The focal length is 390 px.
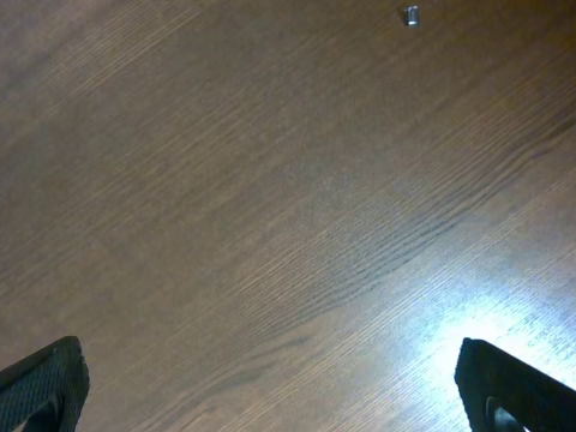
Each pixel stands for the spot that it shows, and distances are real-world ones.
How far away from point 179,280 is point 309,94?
0.630ft

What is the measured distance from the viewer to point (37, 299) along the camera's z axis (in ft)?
1.019

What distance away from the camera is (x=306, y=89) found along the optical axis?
0.334 metres

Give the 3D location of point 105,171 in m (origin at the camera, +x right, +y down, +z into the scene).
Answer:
(-0.153, -0.037, 0.318)

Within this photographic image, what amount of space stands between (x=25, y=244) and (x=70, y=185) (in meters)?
0.060

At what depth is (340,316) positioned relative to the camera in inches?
13.05

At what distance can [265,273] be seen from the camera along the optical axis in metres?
0.327

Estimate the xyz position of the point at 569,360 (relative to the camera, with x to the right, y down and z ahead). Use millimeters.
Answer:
(247, 127, 347)

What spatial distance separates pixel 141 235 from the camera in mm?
319

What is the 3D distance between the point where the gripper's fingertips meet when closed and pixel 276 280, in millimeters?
234

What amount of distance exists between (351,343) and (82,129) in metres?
0.289

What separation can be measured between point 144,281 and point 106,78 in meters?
0.173

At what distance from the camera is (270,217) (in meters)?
0.329

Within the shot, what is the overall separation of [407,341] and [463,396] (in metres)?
0.256

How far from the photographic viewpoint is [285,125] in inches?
13.07

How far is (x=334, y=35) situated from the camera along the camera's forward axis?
1.108 ft

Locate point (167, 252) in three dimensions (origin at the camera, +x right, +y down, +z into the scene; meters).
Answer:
(-0.100, 0.030, 0.321)

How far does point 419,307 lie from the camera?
33.7 cm

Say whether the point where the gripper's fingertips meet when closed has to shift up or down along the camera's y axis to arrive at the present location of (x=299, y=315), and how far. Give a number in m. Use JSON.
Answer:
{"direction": "down", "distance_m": 0.049}

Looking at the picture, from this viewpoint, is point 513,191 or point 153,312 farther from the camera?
point 513,191

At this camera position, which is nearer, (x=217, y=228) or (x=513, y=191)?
(x=217, y=228)

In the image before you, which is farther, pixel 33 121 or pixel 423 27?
pixel 423 27

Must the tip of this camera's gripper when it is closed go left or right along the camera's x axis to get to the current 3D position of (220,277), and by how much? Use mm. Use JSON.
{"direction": "left", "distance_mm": 53}

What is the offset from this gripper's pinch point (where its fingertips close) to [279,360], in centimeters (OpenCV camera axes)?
(-0.4, 8.7, 23.1)

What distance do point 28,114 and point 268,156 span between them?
0.203m
